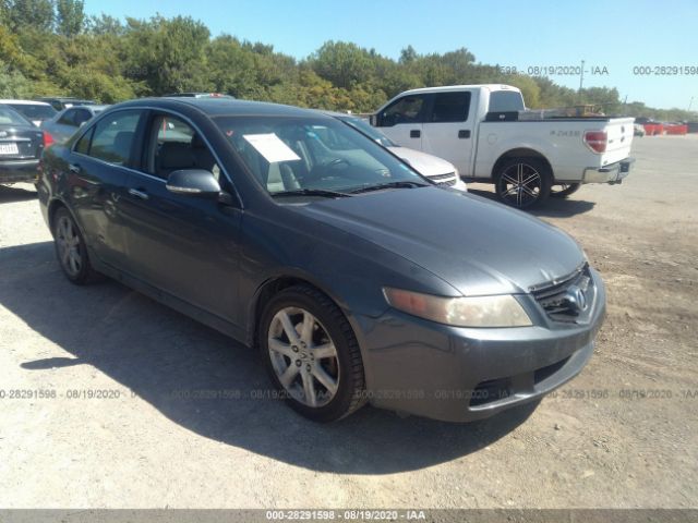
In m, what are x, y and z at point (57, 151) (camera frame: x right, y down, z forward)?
(-2.75, -1.03, 4.90)

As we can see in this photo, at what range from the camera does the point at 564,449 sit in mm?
2730

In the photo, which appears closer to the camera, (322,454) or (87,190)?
(322,454)

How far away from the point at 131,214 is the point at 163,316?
36.1 inches

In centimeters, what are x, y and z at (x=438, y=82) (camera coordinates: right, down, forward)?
(992, -1978, 5741)

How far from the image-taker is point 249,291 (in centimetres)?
301

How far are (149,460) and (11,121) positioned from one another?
8509mm

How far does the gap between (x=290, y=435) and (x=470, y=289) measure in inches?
49.3

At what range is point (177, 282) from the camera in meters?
3.51

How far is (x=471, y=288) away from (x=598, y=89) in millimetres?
83096

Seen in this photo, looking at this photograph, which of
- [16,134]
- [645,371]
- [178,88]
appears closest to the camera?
[645,371]

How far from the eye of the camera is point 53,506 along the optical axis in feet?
7.56

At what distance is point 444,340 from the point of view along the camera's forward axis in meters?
2.33

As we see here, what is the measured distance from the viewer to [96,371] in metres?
3.39

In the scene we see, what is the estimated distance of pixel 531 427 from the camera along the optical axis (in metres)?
2.91

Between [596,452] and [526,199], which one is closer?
[596,452]

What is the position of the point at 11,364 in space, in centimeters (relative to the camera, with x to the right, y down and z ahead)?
(-224, 68, 346)

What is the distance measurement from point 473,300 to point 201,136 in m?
2.09

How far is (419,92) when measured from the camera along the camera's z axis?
980 cm

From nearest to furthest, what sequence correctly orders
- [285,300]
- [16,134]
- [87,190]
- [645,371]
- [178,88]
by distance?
[285,300]
[645,371]
[87,190]
[16,134]
[178,88]

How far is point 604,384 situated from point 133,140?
375cm

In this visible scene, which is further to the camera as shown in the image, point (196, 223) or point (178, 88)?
point (178, 88)

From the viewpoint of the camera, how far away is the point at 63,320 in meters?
4.11
